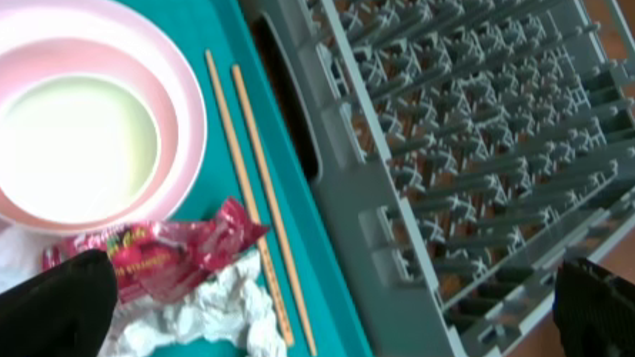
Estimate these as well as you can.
(1) Should the hand be moved left or right to match up with the white tissue at (226, 312)?
Solution: Left.
(2) What is the remaining forward travel for the fingers to reach the white tissue at (226, 312)? No need to be exact. Don't use digits.
Solution: Fifteen centimetres.
(3) how far away is the shiny red snack wrapper from the camera in this shot
No need to be exact. Don't use digits.
Solution: Thirty centimetres.
(4) The shiny red snack wrapper, relative to the gripper: left side or right side?
Solution: Left.
